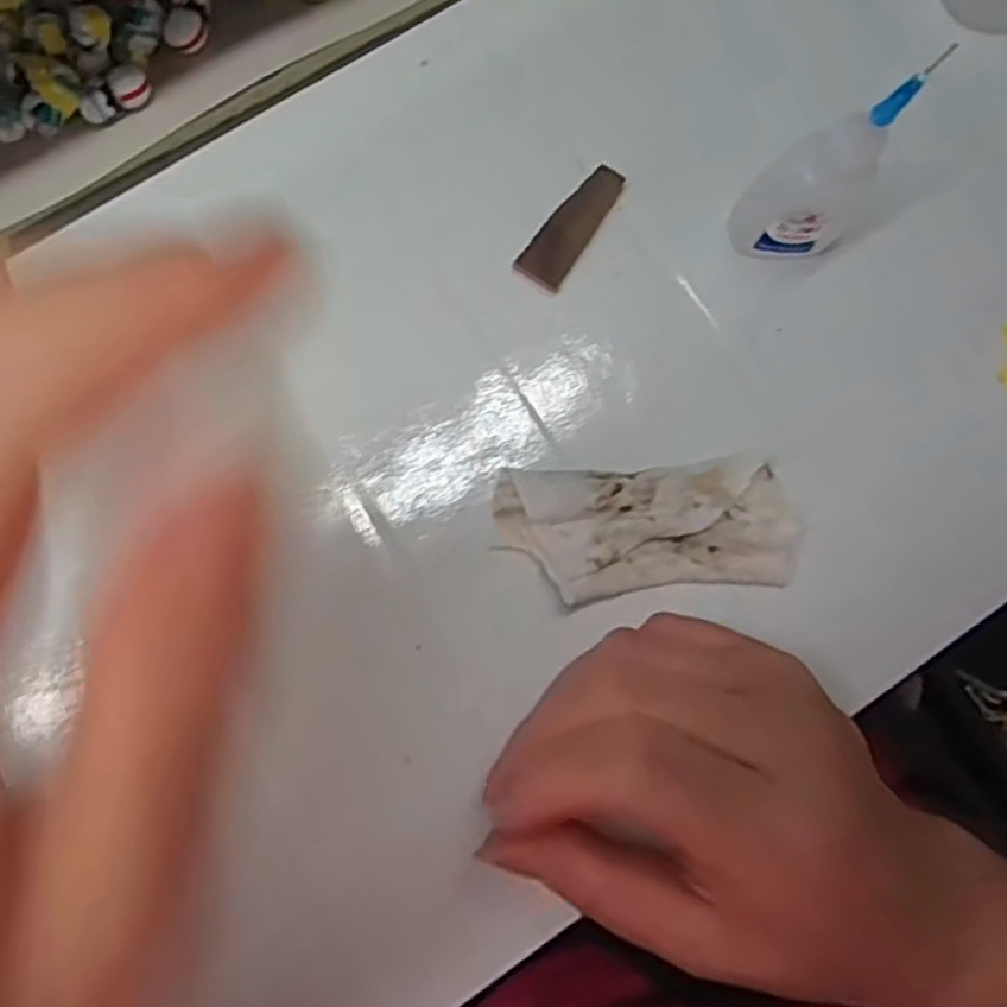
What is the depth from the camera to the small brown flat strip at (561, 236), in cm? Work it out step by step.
Edges: (609, 167), (533, 283)
True span across the line of sight ~ 4.8 cm
Span in the image = sqrt((609 - 533)**2 + (283 - 167)**2) = 139 px
Focal length ~ 830 px
Depth = focal length * true span / span in the image = 830 * 4.8 / 139 = 28.7 cm
